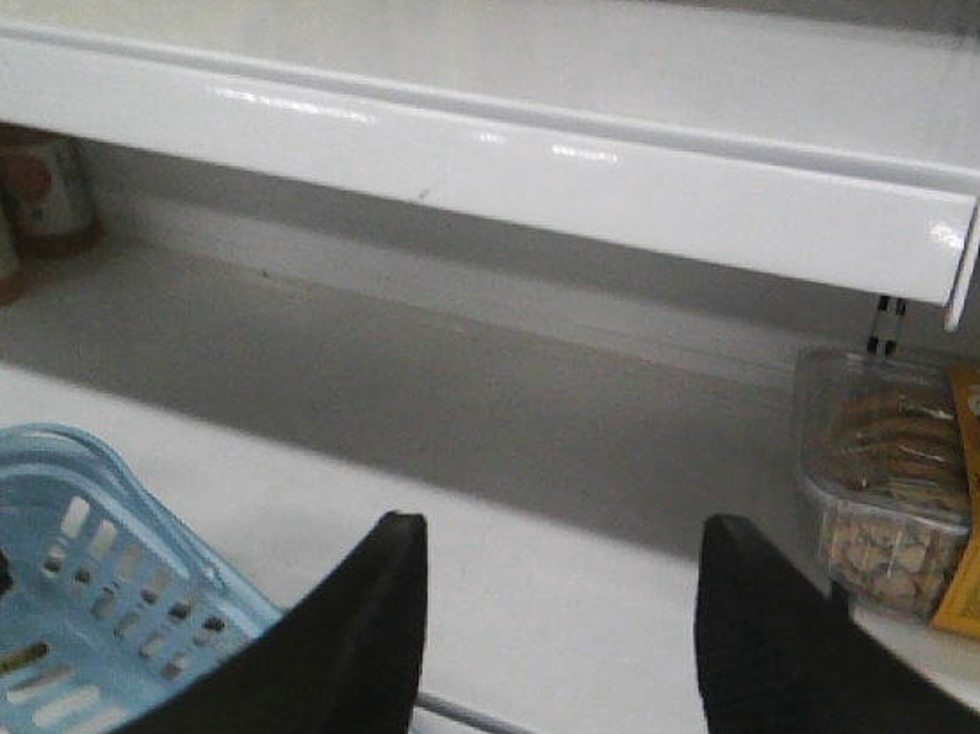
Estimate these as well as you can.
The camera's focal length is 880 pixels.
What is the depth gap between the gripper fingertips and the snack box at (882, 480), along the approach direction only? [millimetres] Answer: About 302 millimetres.
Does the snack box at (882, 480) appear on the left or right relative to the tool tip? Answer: Right.
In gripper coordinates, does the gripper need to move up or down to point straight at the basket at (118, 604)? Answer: Down.
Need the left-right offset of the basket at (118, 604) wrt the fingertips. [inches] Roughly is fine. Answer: 9 inches to the left.
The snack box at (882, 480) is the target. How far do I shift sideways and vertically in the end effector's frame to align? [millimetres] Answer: 166 millimetres to the right, then 152 millimetres down.
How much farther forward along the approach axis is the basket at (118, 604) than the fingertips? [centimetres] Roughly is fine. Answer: About 28 centimetres.
